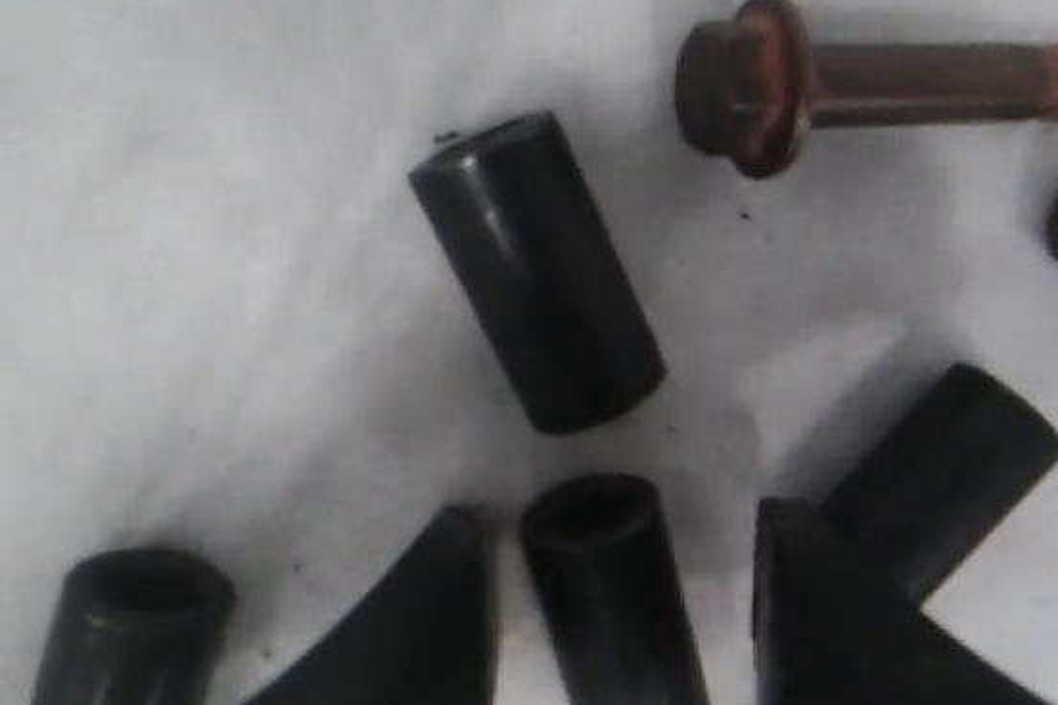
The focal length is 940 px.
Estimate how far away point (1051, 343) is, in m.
0.143
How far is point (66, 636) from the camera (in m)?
0.105
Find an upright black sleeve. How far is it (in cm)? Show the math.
Pixel: (616, 625)
Edge pixels: (552, 643), (684, 611)
Size in the image = √((684 − 552)² + (643 − 611)²) = 136 px
Physical size ≈ 1.8 cm
Depth = focal length × physical size ÷ size in the image = 940 × 1.8 ÷ 136 = 12.4 cm
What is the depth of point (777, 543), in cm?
10.2
